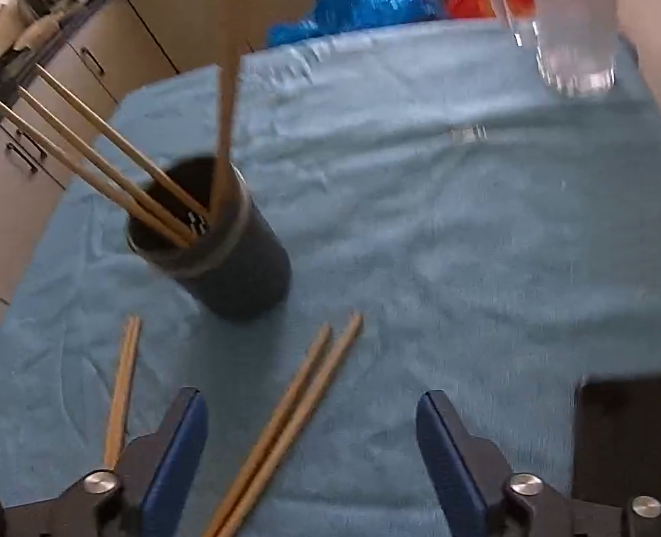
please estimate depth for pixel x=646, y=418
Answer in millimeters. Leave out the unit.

189

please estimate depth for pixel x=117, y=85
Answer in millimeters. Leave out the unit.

1303

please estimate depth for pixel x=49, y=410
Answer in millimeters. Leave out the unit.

329

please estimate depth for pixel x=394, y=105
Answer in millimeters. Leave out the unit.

393

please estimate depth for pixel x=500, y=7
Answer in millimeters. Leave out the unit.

339

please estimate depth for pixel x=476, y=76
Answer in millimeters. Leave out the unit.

383

